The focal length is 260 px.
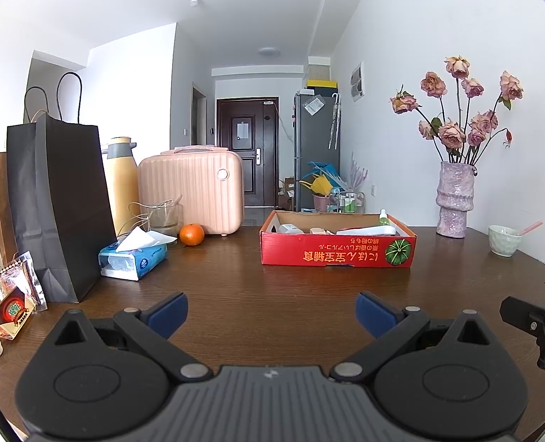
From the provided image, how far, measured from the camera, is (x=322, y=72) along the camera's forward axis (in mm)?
3462

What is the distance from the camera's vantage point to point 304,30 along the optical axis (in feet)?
8.995

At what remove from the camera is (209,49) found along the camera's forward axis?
3.311m

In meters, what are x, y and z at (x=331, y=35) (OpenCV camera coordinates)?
(0.731, -2.332, 2.637)

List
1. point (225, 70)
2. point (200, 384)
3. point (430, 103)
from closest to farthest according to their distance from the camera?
point (200, 384) → point (430, 103) → point (225, 70)

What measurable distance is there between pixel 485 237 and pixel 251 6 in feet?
9.717

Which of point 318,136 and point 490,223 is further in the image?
point 318,136

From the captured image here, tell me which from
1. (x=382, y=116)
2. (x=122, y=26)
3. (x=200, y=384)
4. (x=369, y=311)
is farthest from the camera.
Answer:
(x=122, y=26)

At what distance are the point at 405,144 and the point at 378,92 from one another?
0.627 meters

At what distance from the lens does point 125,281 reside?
0.446 meters

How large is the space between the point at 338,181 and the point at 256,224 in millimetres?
1614

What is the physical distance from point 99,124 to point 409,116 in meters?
3.262

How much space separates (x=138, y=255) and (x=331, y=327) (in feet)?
1.211

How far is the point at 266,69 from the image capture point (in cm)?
419.4

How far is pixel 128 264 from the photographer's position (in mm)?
443

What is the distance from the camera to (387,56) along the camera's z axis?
1.521 meters

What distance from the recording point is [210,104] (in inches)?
170.82

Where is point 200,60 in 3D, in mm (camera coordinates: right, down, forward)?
(-1130, -2566, 3517)

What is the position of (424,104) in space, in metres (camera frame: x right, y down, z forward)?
(0.825, -0.643, 1.165)

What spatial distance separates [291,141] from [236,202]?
171.41 inches

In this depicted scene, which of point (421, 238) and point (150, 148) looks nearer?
point (421, 238)

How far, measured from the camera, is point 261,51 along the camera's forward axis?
3508mm

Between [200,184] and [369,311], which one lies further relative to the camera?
[200,184]
